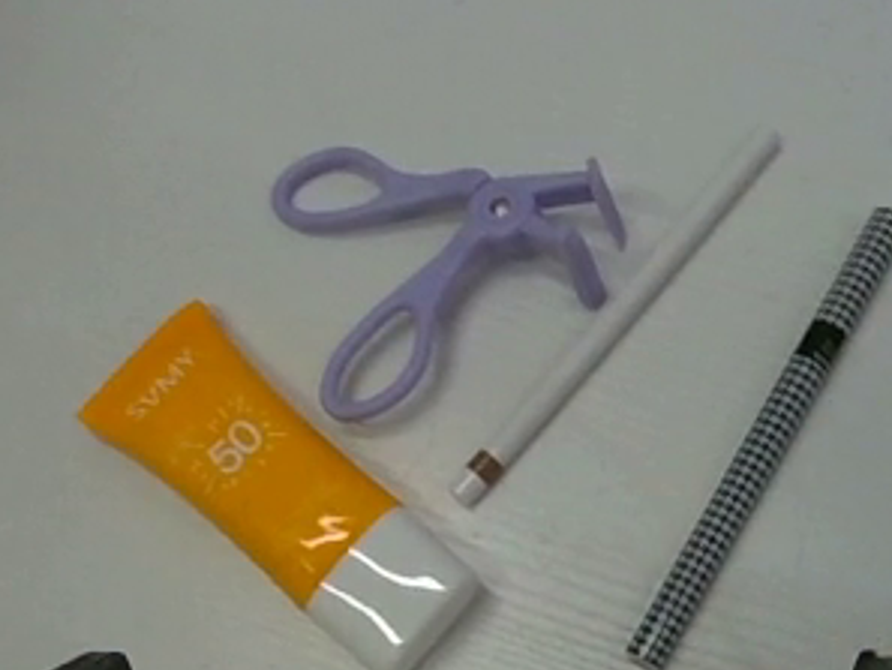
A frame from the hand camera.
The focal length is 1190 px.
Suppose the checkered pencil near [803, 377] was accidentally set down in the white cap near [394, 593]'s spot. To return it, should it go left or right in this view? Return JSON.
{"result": "right"}
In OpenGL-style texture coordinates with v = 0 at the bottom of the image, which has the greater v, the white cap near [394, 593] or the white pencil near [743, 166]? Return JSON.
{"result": "the white pencil"}
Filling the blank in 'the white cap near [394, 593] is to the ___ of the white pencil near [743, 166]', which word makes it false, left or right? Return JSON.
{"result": "right"}
